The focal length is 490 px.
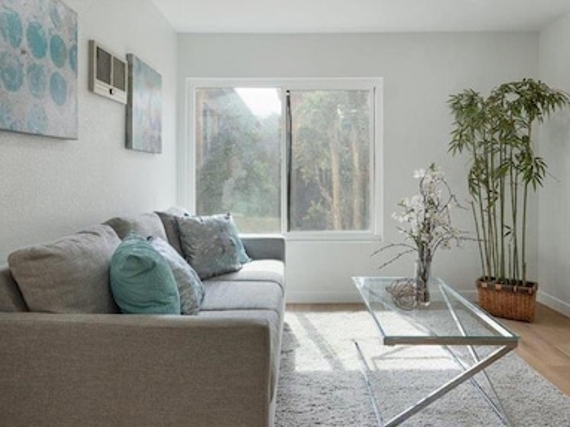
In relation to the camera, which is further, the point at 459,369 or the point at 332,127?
the point at 332,127

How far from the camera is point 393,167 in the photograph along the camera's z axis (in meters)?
4.44

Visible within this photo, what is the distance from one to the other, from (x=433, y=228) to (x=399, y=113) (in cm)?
200

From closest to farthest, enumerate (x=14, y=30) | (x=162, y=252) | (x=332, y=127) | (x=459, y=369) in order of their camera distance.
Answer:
(x=14, y=30), (x=162, y=252), (x=459, y=369), (x=332, y=127)

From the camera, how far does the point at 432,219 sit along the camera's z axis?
2.66 metres

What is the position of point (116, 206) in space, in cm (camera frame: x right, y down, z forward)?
(-102, -5, 300)

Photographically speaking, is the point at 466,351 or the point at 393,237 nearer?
the point at 466,351

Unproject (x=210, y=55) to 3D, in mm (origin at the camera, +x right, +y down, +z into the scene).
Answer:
(-684, -1458, 4431)

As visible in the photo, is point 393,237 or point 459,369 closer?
point 459,369

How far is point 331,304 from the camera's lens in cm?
443

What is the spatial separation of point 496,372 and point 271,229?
92.0 inches

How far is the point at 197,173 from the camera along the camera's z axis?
14.9 feet

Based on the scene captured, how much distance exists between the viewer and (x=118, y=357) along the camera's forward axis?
161cm

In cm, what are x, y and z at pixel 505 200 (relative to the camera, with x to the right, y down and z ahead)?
(202, -13, 442)

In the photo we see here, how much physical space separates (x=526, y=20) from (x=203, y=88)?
2894 mm

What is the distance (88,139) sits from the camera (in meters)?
2.57

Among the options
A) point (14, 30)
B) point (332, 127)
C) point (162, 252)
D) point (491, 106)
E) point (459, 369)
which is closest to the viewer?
point (14, 30)

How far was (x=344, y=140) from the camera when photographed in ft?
14.8

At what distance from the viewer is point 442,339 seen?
203cm

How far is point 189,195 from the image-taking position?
178 inches

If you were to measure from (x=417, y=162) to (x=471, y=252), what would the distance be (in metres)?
0.95

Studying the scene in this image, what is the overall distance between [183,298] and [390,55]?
10.5 ft

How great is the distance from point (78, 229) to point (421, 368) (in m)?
2.04
